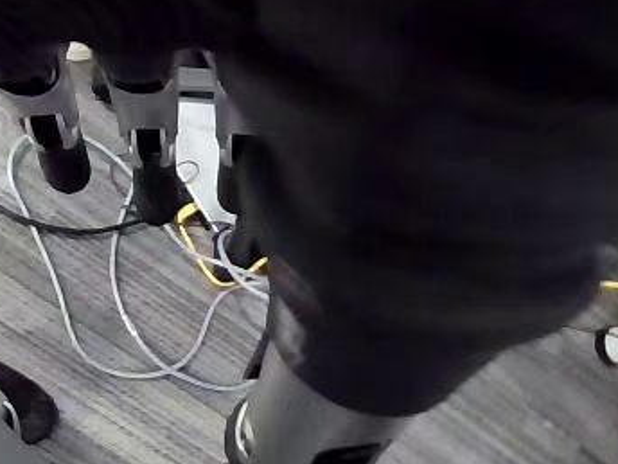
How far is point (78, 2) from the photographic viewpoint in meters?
0.064

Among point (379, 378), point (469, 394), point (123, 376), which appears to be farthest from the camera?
point (469, 394)

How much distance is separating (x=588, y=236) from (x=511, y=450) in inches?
30.66

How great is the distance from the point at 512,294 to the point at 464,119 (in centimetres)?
2.6

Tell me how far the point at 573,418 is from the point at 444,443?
214mm

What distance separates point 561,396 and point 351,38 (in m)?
0.867

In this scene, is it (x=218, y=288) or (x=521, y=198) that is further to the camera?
(x=218, y=288)

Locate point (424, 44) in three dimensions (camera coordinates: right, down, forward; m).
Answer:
(0.009, -0.015, 0.047)

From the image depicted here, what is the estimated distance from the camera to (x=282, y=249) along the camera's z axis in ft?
0.246

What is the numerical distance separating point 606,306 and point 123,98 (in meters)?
0.899

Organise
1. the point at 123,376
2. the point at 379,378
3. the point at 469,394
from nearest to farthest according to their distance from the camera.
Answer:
the point at 379,378, the point at 123,376, the point at 469,394

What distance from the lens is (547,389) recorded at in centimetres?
79.9

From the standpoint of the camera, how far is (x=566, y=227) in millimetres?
60

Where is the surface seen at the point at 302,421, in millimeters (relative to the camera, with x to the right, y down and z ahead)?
(-1, 37, 104)

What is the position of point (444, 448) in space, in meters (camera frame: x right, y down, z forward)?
(0.169, 0.276, 0.708)

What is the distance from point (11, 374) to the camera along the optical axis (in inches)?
20.05

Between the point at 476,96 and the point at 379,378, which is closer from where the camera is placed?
the point at 476,96

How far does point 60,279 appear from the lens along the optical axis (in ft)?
1.844

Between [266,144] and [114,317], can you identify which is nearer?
[266,144]

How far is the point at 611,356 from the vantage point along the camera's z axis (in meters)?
0.864

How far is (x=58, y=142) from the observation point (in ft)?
0.468

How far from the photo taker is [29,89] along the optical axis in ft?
0.323
